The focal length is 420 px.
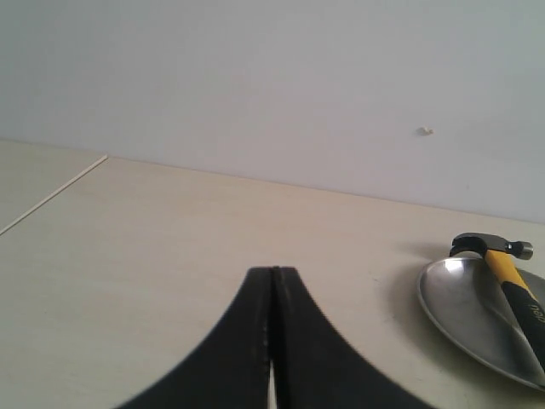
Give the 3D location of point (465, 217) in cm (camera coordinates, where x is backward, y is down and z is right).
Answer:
(-67.2, 5.1, 30.9)

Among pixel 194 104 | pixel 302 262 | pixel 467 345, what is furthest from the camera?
pixel 194 104

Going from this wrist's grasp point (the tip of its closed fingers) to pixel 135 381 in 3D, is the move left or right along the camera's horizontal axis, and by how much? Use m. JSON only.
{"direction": "left", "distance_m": 0.109}

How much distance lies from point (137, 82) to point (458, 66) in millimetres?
469

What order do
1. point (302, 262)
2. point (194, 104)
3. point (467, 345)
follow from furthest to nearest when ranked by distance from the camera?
point (194, 104) → point (302, 262) → point (467, 345)

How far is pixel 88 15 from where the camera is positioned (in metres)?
0.604

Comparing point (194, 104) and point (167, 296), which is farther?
point (194, 104)

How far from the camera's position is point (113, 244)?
1.628ft

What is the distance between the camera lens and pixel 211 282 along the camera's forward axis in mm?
455

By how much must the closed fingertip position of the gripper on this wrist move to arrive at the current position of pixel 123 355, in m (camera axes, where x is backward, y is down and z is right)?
(-0.237, 0.112, -0.126)

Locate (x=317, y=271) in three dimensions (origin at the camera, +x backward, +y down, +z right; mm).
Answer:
(-496, 102, 55)

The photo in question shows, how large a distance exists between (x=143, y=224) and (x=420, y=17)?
45.6cm

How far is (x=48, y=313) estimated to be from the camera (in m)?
0.390

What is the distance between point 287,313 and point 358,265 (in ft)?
1.463

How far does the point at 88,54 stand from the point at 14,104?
0.168 m

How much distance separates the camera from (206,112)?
26.00 inches

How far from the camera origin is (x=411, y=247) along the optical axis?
57.2 centimetres

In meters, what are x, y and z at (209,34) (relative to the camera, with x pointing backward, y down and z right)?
(-0.599, -0.215, -0.087)

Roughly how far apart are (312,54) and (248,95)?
0.113 meters

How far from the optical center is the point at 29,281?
424mm

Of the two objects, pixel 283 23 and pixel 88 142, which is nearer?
pixel 283 23

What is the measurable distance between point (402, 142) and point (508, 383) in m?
0.370

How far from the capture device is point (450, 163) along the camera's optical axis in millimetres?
662

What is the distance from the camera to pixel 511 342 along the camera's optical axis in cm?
41.6

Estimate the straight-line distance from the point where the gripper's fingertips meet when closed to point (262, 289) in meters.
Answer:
0.021

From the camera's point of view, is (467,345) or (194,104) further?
(194,104)

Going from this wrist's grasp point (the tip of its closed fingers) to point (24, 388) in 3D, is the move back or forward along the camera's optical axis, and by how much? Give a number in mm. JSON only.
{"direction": "forward", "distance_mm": 199}
